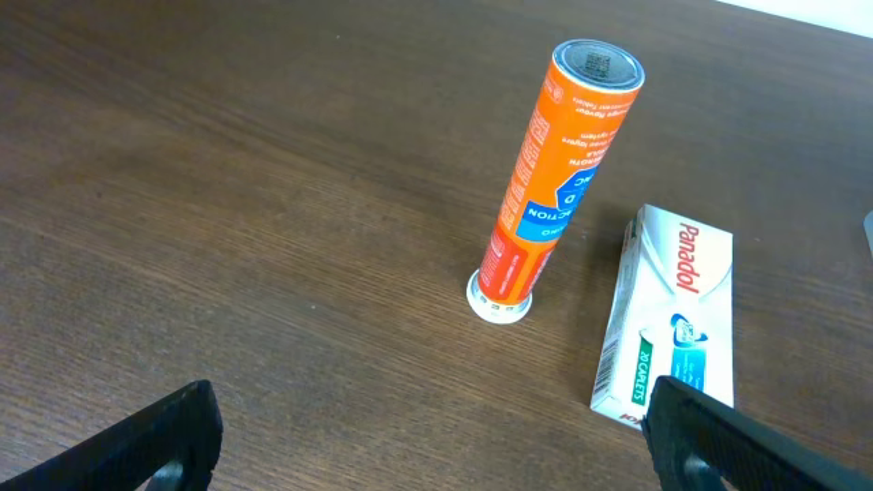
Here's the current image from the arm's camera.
1. What's the range from the camera to the orange cylindrical tube?
A: 59.9 cm
B: 27.9 cm
C: 6.0 cm
D: 13.0 cm
D
2. Would the orange cylindrical tube go between two walls 5 cm apart?
A: Yes
B: No
A
